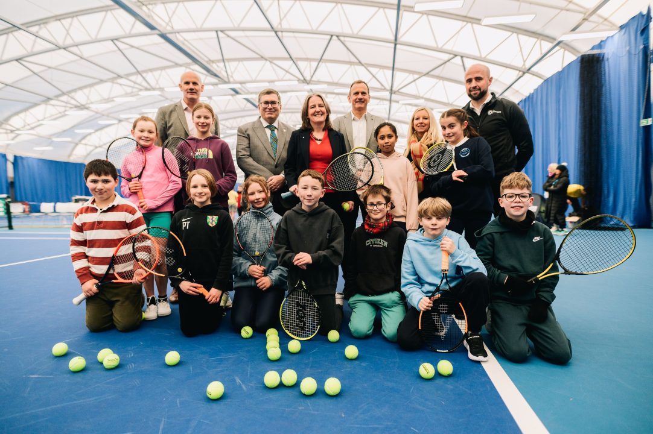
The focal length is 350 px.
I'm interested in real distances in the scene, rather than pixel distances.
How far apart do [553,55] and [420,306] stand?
1633 centimetres

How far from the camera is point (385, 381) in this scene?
90.4 inches

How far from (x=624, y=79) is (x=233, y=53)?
15.7m

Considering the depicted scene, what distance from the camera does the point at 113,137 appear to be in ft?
98.0

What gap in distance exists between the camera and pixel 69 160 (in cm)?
3275

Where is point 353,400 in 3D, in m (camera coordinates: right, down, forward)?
(0.16, 1.10, 2.09)

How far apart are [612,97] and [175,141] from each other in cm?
1198

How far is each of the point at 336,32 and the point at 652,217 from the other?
1224 centimetres

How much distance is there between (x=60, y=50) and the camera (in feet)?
49.5

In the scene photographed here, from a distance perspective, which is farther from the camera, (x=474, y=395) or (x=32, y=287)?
(x=32, y=287)

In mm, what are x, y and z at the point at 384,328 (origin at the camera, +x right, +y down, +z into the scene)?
(498, 963, 3033)

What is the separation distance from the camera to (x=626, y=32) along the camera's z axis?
31.4ft

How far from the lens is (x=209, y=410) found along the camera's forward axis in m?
2.00

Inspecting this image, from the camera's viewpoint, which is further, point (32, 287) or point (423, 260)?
point (32, 287)

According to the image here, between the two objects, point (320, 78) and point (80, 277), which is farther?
point (320, 78)

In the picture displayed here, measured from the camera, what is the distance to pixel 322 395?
2.15m

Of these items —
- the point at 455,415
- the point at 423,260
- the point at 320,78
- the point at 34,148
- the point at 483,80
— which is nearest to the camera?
the point at 455,415

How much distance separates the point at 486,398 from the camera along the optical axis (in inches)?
81.6

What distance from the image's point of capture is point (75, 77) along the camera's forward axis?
18.3 m

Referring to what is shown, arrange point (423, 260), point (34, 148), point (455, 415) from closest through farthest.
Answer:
point (455, 415)
point (423, 260)
point (34, 148)

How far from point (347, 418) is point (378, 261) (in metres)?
1.58

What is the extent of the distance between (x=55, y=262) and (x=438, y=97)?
64.9ft

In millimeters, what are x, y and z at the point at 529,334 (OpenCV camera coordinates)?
(1578, 912, 2727)
